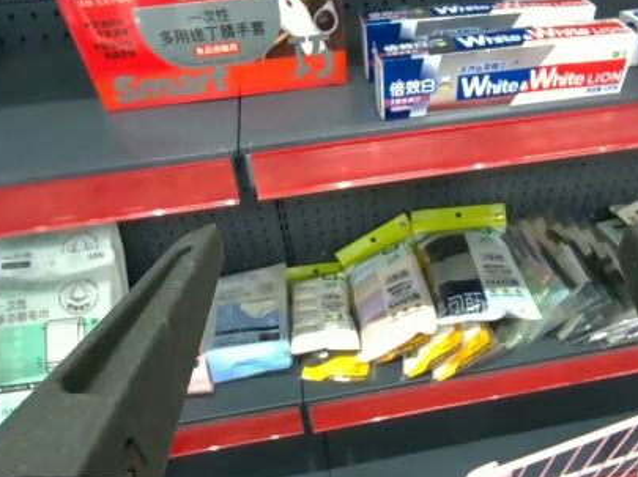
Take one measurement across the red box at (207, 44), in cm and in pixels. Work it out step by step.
Real size ≈ 23.4 cm
Edge pixels: (77, 44), (344, 44)
Size in the image = 344 − 77 = 267 px
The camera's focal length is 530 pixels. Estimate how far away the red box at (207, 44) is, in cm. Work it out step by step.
Distance = focal length × real size / size in the image = 530 × 23.4 / 267 = 46.4 cm
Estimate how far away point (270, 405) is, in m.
0.733
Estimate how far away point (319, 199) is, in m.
0.822
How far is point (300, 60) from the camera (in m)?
0.501
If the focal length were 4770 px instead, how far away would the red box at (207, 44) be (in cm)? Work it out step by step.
Distance = focal length × real size / size in the image = 4770 × 23.4 / 267 = 418.0 cm
